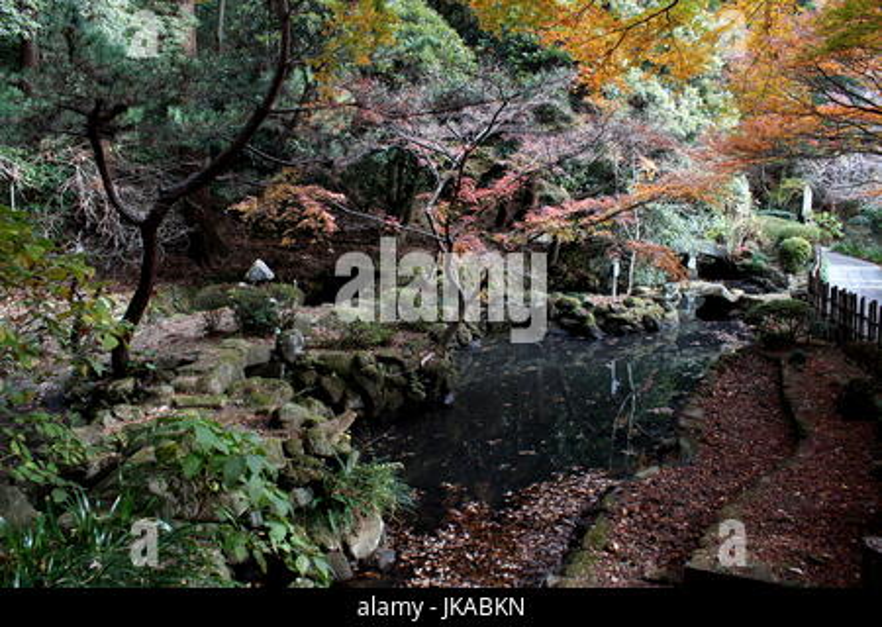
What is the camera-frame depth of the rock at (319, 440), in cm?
430.1
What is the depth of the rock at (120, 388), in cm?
494.9
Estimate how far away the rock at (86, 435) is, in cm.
404.3
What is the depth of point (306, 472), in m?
3.961
